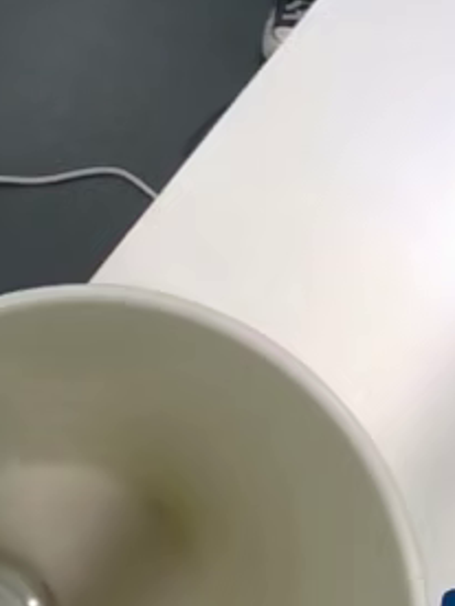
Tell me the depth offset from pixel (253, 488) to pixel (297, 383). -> -2.5 inches
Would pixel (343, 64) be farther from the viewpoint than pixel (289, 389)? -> Yes
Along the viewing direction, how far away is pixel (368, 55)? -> 25.3 inches
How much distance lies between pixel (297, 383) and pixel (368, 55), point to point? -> 16.4 inches
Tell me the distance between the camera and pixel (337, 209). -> 23.5 inches
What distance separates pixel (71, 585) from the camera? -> 16.7 inches
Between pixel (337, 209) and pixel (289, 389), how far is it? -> 12.7 inches
